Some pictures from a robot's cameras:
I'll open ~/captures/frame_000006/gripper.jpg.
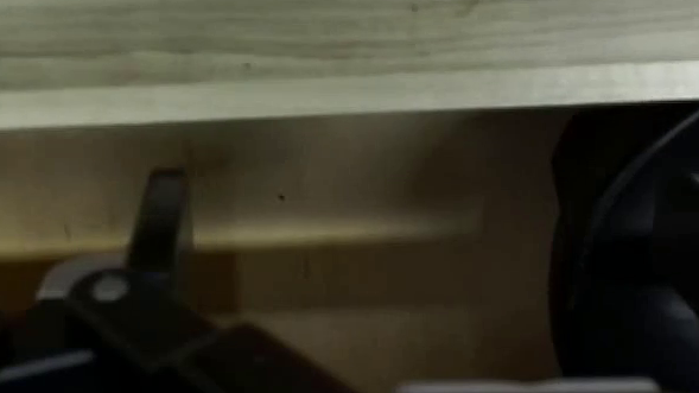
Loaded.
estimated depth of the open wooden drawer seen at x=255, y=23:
0.13 meters.
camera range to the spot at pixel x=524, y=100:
0.14 meters.
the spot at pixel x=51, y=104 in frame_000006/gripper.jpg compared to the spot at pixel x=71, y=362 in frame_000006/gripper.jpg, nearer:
The spot at pixel x=71, y=362 in frame_000006/gripper.jpg.
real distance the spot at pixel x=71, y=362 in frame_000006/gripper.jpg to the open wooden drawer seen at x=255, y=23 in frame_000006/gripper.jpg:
0.06 meters.
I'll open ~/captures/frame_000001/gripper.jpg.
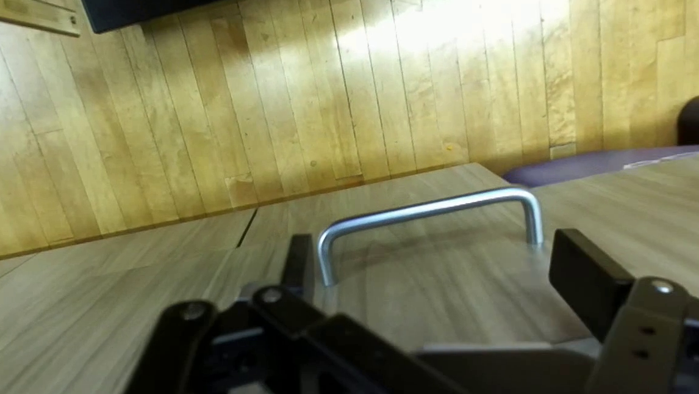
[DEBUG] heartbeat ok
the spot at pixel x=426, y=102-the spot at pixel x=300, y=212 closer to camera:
The spot at pixel x=300, y=212.
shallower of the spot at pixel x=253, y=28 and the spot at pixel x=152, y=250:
The spot at pixel x=152, y=250.
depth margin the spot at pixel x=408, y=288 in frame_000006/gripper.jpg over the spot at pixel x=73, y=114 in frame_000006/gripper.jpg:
0.15 meters.
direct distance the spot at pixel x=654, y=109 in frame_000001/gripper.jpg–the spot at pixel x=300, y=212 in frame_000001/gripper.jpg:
0.77 meters.
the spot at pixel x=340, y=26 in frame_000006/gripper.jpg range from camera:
0.14 meters.
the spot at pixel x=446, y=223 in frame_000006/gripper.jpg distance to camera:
0.27 meters.
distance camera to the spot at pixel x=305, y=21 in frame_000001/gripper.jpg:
0.86 meters.
